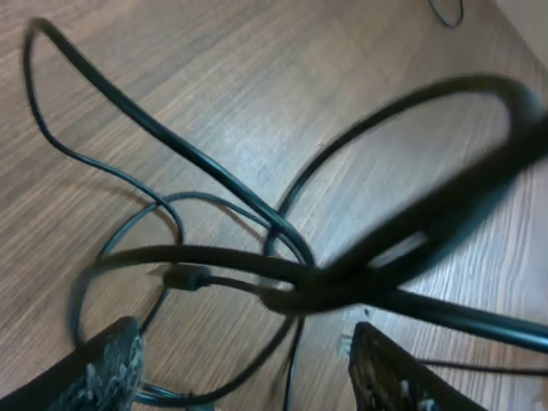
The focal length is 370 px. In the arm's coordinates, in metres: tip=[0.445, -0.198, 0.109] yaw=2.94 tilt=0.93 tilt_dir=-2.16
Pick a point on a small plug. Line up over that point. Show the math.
Small plug: at (188, 277)
Where the gripper would land: (141, 345)
Error right in the picture ≈ 0.022 m
Error up in the picture ≈ 0.038 m
Picture right, in the arm's axes = (cos(yaw), sin(yaw)) = (cos(2.94), sin(2.94)) = (-0.980, 0.200)
Picture up, in the arm's axes = (-sin(yaw), cos(yaw)) = (-0.200, -0.980)
Move = error right × picture right + error up × picture up = 0.022 × (-0.980, 0.200) + 0.038 × (-0.200, -0.980) = (-0.029, -0.033) m
Target = tip + move = (0.445, -0.198) + (-0.029, -0.033) = (0.416, -0.231) m
Length of the move = √((-0.029)² + (-0.033)²) = 0.044 m
Lined up to begin with (within 0.02 m)? 0.044 ≥ 0.02, so no
